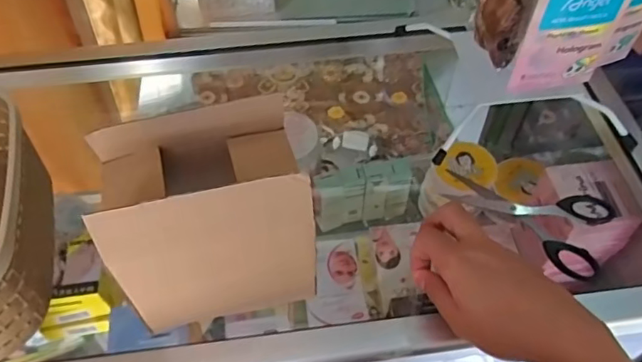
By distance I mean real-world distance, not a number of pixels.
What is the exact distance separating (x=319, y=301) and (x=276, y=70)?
143.2cm

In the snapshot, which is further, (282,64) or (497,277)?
(282,64)

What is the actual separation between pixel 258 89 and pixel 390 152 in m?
0.546

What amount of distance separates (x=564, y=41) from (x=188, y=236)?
32.1 cm

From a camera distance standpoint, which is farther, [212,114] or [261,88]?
[261,88]

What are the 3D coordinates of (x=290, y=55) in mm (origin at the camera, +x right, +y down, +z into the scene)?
(-109, -453, 1962)

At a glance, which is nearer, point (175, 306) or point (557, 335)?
point (557, 335)

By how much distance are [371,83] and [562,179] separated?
1474 mm

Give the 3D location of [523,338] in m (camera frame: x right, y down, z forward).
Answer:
(0.133, 0.104, 0.358)

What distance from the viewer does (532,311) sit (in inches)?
13.97

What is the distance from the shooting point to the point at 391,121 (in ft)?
6.289

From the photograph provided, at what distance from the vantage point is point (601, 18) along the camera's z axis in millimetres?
418

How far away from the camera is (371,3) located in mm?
2210

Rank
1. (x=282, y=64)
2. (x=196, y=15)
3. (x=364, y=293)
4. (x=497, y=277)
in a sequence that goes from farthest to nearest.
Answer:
(x=196, y=15) > (x=282, y=64) > (x=364, y=293) > (x=497, y=277)

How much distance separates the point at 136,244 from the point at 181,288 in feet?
0.198

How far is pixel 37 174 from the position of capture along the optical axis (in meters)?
0.491

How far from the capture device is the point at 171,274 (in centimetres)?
35.6

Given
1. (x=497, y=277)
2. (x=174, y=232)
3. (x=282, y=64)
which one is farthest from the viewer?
(x=282, y=64)

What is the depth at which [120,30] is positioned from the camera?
4.812 ft

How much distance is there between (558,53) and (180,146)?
0.305 meters

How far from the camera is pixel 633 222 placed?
0.552 meters

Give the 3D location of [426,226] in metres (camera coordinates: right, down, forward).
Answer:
(0.086, 0.037, 0.444)

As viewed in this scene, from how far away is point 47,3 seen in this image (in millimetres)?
989
